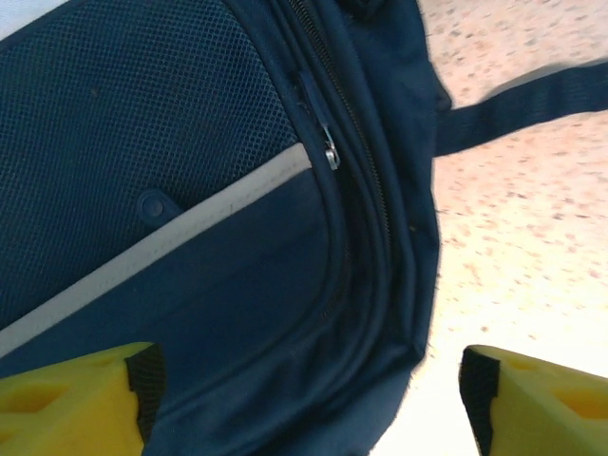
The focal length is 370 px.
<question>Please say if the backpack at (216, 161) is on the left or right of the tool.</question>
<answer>Left.</answer>
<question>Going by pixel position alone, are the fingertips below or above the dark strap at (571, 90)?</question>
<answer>Below.</answer>
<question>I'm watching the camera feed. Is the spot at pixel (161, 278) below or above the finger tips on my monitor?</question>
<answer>Above.</answer>
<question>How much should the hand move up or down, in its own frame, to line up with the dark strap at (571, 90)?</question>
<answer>5.2 cm up.</answer>
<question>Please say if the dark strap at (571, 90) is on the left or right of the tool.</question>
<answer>Right.</answer>
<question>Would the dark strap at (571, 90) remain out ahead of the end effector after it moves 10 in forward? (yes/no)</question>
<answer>No.</answer>
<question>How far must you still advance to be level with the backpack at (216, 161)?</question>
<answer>6.8 cm.</answer>
